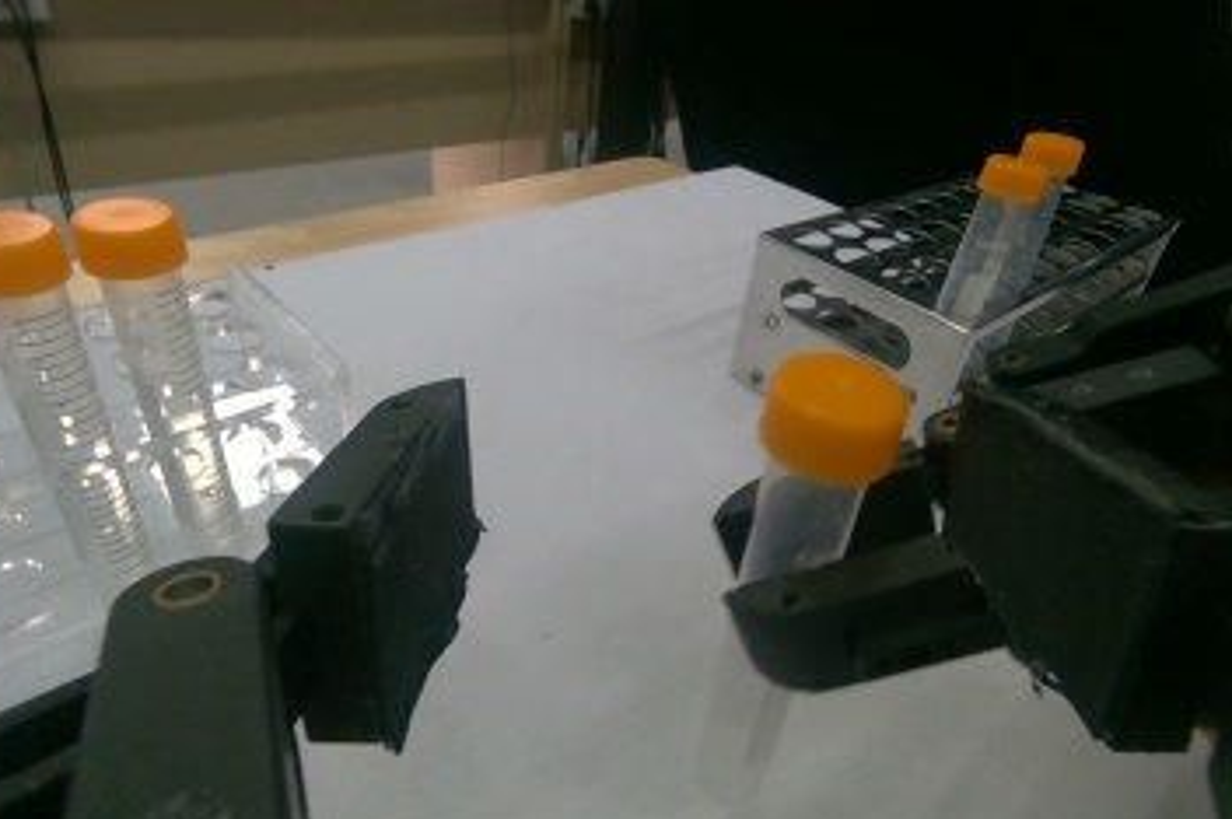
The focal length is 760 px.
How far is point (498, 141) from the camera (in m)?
1.766
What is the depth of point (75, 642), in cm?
20.2
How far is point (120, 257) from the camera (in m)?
0.163
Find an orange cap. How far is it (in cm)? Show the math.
Position in the image: (838, 407)
Edge pixels: (768, 396), (898, 439)
Size in the image = sqrt((898 - 768)^2 + (439 - 396)^2) = 137 px
Real size: about 2.0 cm
Distance from the camera = focal length * real size / size in the image = 760 * 2.0 / 137 = 11.1 cm
